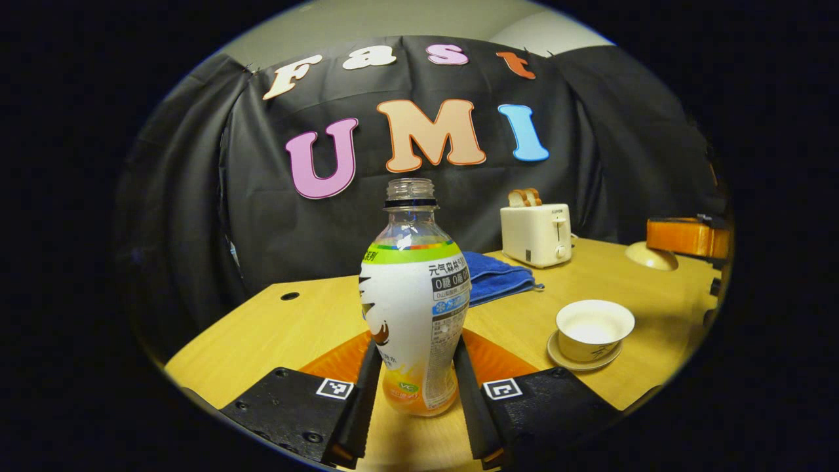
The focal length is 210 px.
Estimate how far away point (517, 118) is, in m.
0.625
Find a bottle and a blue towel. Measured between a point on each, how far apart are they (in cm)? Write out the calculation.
Bottle: at (415, 286), depth: about 8.4 cm
Blue towel: at (499, 279), depth: about 38.6 cm
Offset across the image: about 17.2 cm
Depth offset = 38.6 - 8.4 = 30.2 cm
Distance = sqrt(offset across the image^2 + depth offset^2) = sqrt(17.2^2 + 30.2^2) = 34.8 cm
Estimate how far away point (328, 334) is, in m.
0.295
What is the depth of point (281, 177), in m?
0.577
